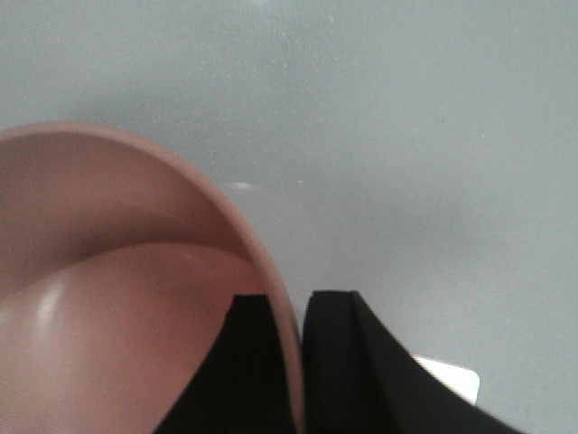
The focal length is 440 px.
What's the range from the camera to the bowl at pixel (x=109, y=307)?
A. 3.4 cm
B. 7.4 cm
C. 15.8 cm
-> C
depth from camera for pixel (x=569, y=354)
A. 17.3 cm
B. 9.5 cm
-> A
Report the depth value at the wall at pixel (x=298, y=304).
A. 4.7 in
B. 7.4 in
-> B
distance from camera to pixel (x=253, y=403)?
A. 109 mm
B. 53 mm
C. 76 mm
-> C
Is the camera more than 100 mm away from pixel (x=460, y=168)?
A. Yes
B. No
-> A
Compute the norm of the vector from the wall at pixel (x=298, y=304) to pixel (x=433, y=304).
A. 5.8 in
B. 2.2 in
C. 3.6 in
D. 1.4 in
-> B
